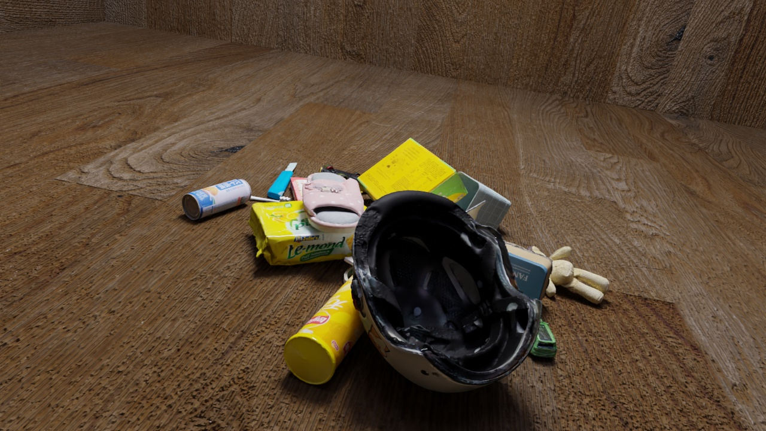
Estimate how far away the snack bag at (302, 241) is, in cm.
100.4
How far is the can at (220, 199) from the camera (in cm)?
109.6
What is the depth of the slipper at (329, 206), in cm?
101.3
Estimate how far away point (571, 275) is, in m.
0.957
